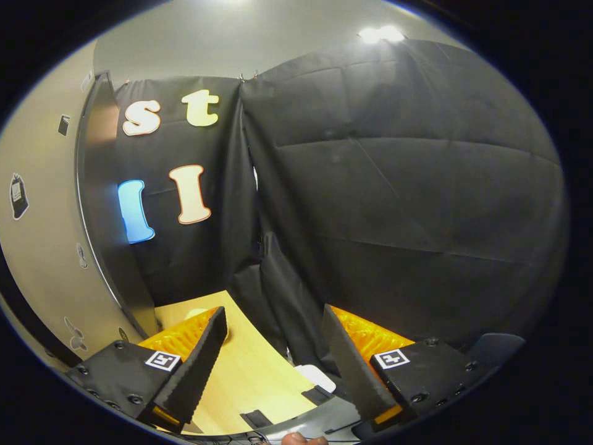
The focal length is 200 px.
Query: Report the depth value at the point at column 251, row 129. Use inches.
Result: It's about 34.9 in away.
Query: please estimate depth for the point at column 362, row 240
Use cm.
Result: 63.6 cm.
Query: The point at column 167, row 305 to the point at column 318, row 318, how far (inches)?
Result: Around 29.9 in, point to point.
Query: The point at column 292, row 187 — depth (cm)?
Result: The depth is 78.4 cm.
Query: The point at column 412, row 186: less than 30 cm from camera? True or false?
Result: False
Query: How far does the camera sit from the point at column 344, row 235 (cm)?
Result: The camera is 67.7 cm from the point at column 344, row 235.
